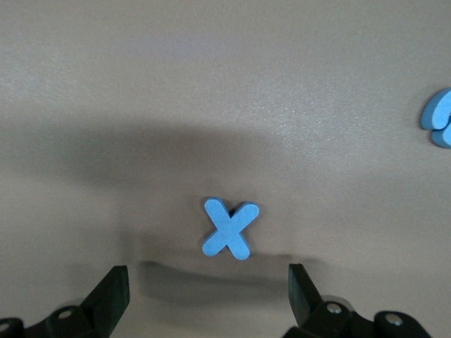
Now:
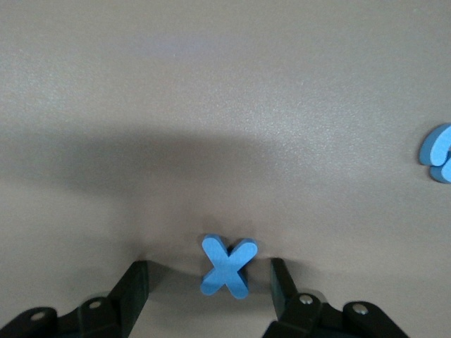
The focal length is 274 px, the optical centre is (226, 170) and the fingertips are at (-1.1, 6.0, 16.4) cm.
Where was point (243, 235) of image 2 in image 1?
[245, 199]
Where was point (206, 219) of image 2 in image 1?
[208, 183]
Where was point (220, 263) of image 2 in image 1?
[222, 224]
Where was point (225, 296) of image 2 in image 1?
[226, 258]
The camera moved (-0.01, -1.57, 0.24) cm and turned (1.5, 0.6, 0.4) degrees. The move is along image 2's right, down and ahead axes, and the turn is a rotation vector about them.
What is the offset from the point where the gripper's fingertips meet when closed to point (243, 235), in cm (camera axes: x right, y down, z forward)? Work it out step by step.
In image 1: (245, 199)
Lens distortion: small
Without the rotation = (245, 199) rotated by (-1.5, -0.6, -0.4) degrees = (242, 206)
Parallax in y = 206 - 235 = -29 px
Pixels from centre = 206 - 170 = 36 px
Depth = (focal length × move down - pixels from centre × move ahead) / parallax = (274 × (-1.57) - 36 × 0.24) / (-29) = (-430.18 - 8.64) / (-29) = -438.82 / (-29) = 15.1 cm
Right of the camera = (x - centre x) × depth / focal length = (243 - 226) × 15.1 / 274 = 0.9 cm
Down from the camera = (y - centre y) × depth / focal length = (235 - 170) × 15.1 / 274 = 3.6 cm
Offset = (right, down, depth) - fingertips = (0.9, 3.6, 15.1) - (-1.1, 6.0, 16.4) = (2.0, -2.4, -1.3) cm
Would the fingertips close on that exact spot? no
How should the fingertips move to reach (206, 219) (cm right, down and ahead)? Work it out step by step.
In image 1: (208, 183)
Lens distortion: small
Without the rotation = (208, 183) rotated by (-1.5, -0.6, -0.4) degrees = (205, 190)
Parallax in y = 190 - 219 = -29 px
Pixels from centre = 190 - 170 = 20 px
Depth = (focal length × move down - pixels from centre × move ahead) / parallax = (274 × (-1.57) - 20 × 0.24) / (-29) = (-430.18 - 4.8) / (-29) = -434.98 / (-29) = 15.0 cm
Right of the camera = (x - centre x) × depth / focal length = (206 - 226) × 15.0 / 274 = -1.1 cm
Down from the camera = (y - centre y) × depth / focal length = (219 - 170) × 15.0 / 274 = 2.7 cm
Offset = (right, down, depth) - fingertips = (-1.1, 2.7, 15.0) - (-1.1, 6.0, 16.4) = (0.0, -3.3, -1.4) cm
Would the fingertips close on that exact spot? no
